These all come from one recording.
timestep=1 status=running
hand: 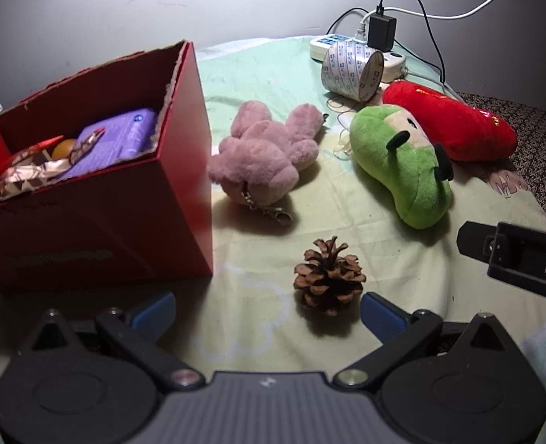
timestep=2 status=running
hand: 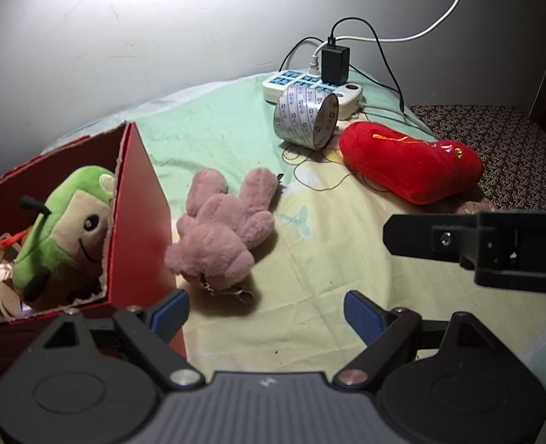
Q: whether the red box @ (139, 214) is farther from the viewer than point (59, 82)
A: Nope.
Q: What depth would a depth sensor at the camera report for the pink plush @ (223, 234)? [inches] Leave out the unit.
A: 9.5
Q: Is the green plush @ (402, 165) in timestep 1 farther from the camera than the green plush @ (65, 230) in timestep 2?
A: Yep.
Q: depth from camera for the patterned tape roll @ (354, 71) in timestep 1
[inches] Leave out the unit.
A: 12.4
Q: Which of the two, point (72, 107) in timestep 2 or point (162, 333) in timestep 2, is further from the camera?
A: point (72, 107) in timestep 2
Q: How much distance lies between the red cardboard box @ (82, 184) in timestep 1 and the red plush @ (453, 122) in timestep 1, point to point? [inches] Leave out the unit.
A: 13.0
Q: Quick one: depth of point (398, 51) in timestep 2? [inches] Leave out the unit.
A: 21.8
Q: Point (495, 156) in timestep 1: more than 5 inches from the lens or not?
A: Yep.
